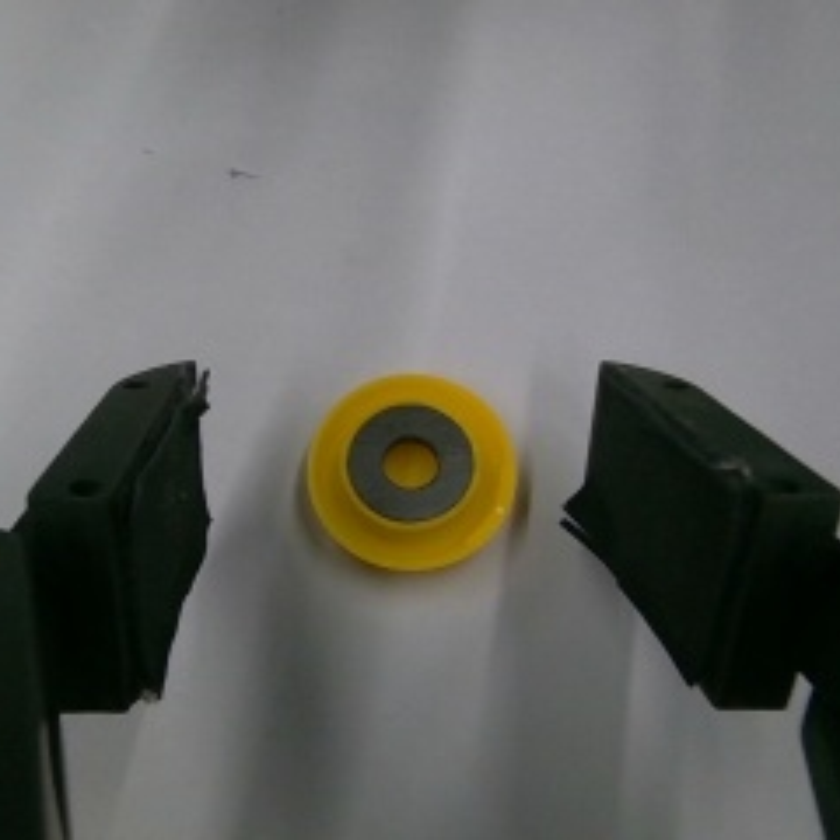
Quick one: is the small round yellow plastic disc under 4 centimetres wide? True or false? Answer: True.
